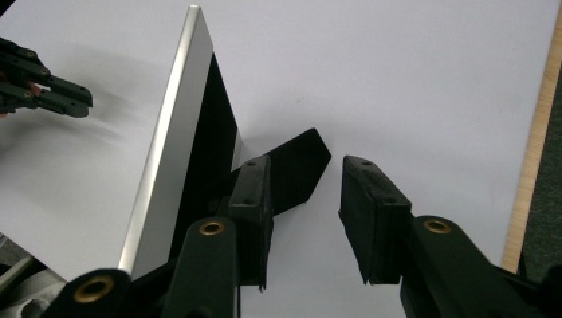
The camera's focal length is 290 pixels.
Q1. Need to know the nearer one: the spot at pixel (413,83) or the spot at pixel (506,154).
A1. the spot at pixel (506,154)

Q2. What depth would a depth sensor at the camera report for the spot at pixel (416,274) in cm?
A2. approximately 6.5 cm

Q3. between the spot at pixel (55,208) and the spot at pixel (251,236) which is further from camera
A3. the spot at pixel (55,208)

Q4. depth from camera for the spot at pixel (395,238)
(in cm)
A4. approximately 7.2 cm

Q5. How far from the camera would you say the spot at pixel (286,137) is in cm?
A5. approximately 28.4 cm

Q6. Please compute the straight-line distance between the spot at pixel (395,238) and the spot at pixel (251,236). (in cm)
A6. approximately 3.6 cm

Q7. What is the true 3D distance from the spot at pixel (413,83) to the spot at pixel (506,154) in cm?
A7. approximately 9.7 cm

